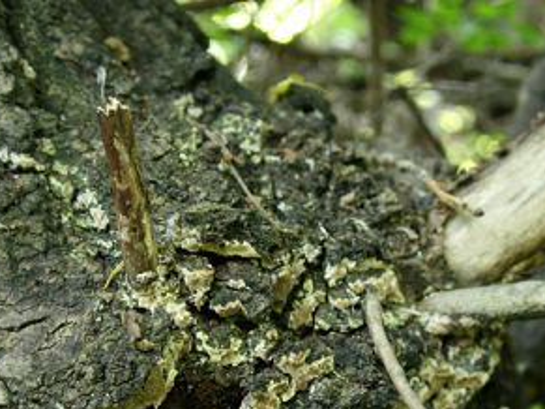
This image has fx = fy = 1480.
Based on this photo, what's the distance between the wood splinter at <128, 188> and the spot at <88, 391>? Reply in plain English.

Straight-line distance, the wood splinter at <128, 188> to the spot at <88, 391>: 3.5in.

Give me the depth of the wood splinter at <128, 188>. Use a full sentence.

The distance from the camera to the wood splinter at <128, 188> is 22.6in.

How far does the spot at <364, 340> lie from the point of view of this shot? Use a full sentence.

The spot at <364, 340> has a depth from the camera of 26.2in.

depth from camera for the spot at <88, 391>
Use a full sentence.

By my estimate, the spot at <88, 391> is 24.0in from the camera.

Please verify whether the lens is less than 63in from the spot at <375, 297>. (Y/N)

Y

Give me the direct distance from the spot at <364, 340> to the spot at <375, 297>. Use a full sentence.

The Euclidean distance from the spot at <364, 340> to the spot at <375, 297> measures 0.9in.

